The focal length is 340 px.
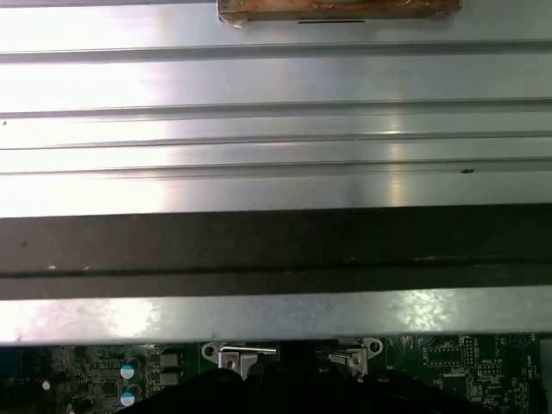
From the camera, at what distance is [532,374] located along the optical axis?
0.194 meters

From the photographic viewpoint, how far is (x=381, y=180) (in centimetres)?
23.3

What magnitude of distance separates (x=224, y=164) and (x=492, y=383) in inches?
8.24

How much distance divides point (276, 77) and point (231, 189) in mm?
80

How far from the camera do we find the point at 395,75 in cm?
22.7

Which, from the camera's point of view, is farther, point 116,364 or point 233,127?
point 233,127

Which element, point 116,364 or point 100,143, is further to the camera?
point 100,143

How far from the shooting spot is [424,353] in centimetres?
19.5

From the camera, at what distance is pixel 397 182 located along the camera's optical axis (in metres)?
0.233

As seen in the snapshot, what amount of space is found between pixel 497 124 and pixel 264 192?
0.542 feet

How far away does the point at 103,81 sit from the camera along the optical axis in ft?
0.741

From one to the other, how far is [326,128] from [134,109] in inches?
5.09

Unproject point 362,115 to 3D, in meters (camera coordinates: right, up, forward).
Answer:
(0.060, 0.064, 0.230)

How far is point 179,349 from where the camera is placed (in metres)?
0.195

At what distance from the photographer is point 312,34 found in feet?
0.740

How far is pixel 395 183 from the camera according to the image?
23.2cm

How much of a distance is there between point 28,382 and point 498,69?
0.350 metres

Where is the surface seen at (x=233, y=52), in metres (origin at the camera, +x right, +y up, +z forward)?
(-0.027, 0.105, 0.227)

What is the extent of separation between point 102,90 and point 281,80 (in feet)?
0.392

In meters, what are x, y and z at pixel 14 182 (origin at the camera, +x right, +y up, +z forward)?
(-0.172, 0.019, 0.224)

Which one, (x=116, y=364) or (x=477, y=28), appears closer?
(x=116, y=364)
